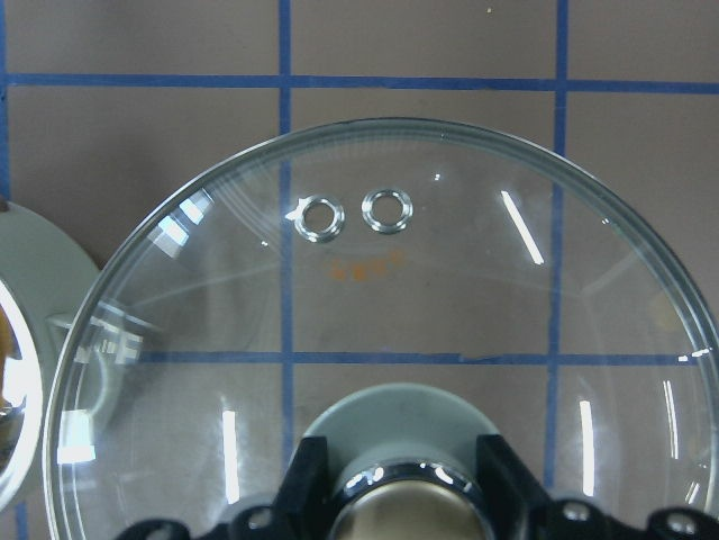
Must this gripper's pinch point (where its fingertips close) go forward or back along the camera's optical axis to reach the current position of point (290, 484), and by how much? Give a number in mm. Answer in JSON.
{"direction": "back", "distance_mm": 34}

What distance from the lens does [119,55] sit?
435mm

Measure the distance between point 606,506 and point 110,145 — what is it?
1.562ft

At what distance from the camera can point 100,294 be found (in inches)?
7.26

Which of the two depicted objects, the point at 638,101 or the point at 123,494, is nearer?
the point at 123,494

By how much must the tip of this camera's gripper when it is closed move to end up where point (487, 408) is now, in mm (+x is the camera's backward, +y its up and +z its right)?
(-301, -66, 96)

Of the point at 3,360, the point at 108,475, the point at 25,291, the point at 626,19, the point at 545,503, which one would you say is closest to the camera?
the point at 545,503

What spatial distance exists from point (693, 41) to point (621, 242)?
0.355 m

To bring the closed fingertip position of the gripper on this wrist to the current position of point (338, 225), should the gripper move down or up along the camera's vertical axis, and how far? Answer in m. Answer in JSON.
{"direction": "up", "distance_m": 0.079}

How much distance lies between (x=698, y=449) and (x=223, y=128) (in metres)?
0.395

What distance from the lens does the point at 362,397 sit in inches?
6.09

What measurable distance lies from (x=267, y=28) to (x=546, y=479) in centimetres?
45.2

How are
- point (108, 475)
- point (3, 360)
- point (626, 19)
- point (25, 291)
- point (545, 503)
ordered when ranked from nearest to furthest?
point (545, 503) < point (108, 475) < point (25, 291) < point (3, 360) < point (626, 19)

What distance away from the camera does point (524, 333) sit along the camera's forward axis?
457 millimetres

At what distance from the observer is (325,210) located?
227 mm

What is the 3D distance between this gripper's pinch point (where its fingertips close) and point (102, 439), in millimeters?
117

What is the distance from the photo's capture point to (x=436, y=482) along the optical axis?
127 millimetres

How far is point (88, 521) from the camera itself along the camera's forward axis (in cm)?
18.6

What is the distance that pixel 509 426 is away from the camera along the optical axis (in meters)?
0.461

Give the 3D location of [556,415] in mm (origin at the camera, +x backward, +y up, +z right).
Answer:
(-445, -128, 163)

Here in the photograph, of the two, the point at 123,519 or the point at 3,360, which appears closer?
the point at 123,519

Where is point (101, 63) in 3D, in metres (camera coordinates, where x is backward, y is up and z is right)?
(-0.436, 0.171, -0.223)

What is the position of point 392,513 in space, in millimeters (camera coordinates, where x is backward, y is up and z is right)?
(-123, -59, 6)

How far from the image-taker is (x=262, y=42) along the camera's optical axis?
1.429 feet

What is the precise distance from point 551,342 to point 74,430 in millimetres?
377

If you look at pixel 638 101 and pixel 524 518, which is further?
pixel 638 101

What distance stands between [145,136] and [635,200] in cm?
42.5
